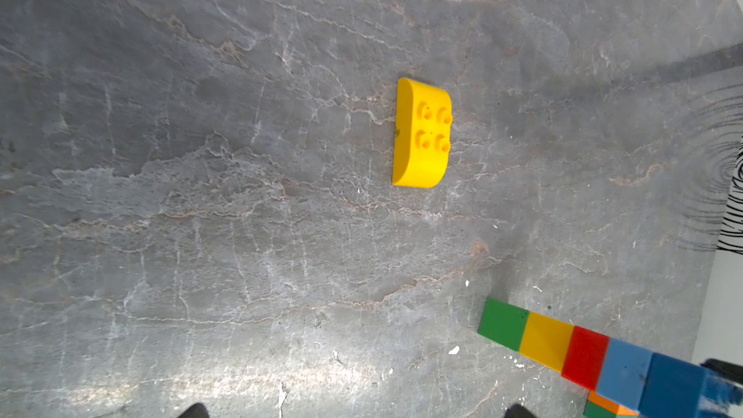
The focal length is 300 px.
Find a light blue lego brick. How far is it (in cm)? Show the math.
Location: (627, 358)
Endpoints: (615, 402), (632, 344)
Apparent size = √((632 − 615)² + (402 − 344)²) = 60 px
Physical size ≈ 3.2 cm
Distance = focal length × physical size ÷ apparent size = 300 × 3.2 ÷ 60 = 16.0 cm
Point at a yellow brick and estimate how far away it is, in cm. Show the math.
Location: (546, 332)
Endpoints: (539, 362), (552, 319)
Apparent size = √((552 − 539)² + (362 − 319)²) = 45 px
Physical size ≈ 3.1 cm
Distance = focal length × physical size ÷ apparent size = 300 × 3.1 ÷ 45 = 20.7 cm
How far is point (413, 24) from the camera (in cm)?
19.9
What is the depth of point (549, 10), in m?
0.26
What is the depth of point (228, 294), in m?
0.16
